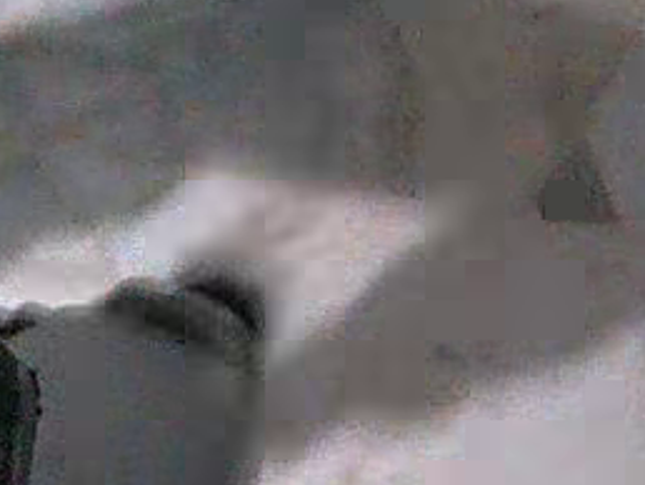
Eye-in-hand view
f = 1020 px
**Question:** How far back from the lens is point column 273, row 91 (cm)?
**Answer:** Roughly 62.0 cm from the viewpoint.

**Question:** is the camera less than 30 cm away from point column 41, row 238
**Answer:** no

**Question:** At what distance from the camera does point column 558, row 251 appear (cm)?
**Answer:** Point column 558, row 251 sits about 64.2 cm away.

**Question:** Report the depth value at point column 103, row 168. [cm]
**Answer:** Roughly 61.0 cm.

**Question:** Compute the depth of point column 6, row 1 in camera coordinates. [cm]
**Answer:** 60.3 cm, roughly.

**Question:** Using depth, how far is point column 458, row 66 from point column 6, row 1 (cm)?
**Answer:** I'd say 27.2 cm.

**Question:** How far is point column 458, row 66 from me, looking through this camera (cm)?
**Answer:** 63.3 cm, roughly.

**Question:** Estimate the distance between the camera and point column 146, row 163. [cm]
**Answer:** About 61.2 cm from the camera.

